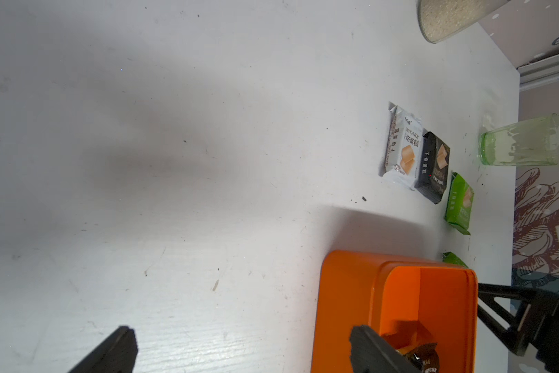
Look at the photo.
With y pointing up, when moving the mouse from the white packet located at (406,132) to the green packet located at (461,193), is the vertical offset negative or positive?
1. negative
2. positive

1.

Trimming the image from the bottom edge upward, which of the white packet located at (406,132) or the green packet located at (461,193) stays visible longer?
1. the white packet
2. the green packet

1.

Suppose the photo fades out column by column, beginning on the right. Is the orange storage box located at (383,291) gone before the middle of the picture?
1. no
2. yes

2.

